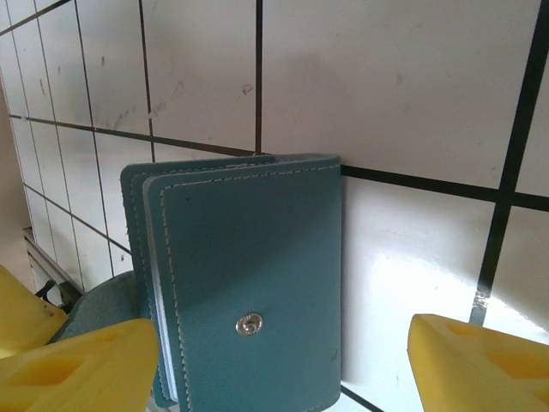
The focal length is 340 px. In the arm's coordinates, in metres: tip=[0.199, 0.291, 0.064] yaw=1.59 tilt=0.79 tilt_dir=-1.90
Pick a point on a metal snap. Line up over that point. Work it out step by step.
Metal snap: at (249, 324)
Spot straight below the gripper: (375, 275)
Gap right in the image ≈ -0.025 m
Gap up in the image ≈ -0.012 m
Image right, in the arm's axes = (cos(yaw), sin(yaw)) = (cos(1.59), sin(1.59)) = (-0.019, 1.000)
Image up, in the arm's axes = (-sin(yaw), cos(yaw)) = (-1.000, -0.019)
Move = gap right · image right + gap up · image up = -0.025 · (-0.019, 1.000) + (-0.012) · (-1.000, -0.019) = (0.012, -0.025) m
Goal = tip + move = (0.199, 0.291) + (0.012, -0.025) = (0.211, 0.266) m
Distance to move = √(0.012² + (-0.025)²) = 0.028 m
Already lined up (within 0.02 m)? 0.028 ≥ 0.02, so no
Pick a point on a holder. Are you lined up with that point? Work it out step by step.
Holder: at (257, 257)
Spot straight below the gripper: (375, 275)
Gap right in the image ≈ -0.024 m
Gap up in the image ≈ 0.013 m
Image right, in the arm's axes = (cos(yaw), sin(yaw)) = (cos(1.59), sin(1.59)) = (-0.019, 1.000)
Image up, in the arm's axes = (-sin(yaw), cos(yaw)) = (-1.000, -0.019)
Move = gap right · image right + gap up · image up = -0.024 · (-0.019, 1.000) + 0.013 · (-1.000, -0.019) = (-0.013, -0.024) m
Goal = tip + move = (0.199, 0.291) + (-0.013, -0.024) = (0.186, 0.267) m
Distance to move = √((-0.013)² + (-0.024)²) = 0.027 m
Lined up (within 0.02 m)? 0.027 ≥ 0.02, so no
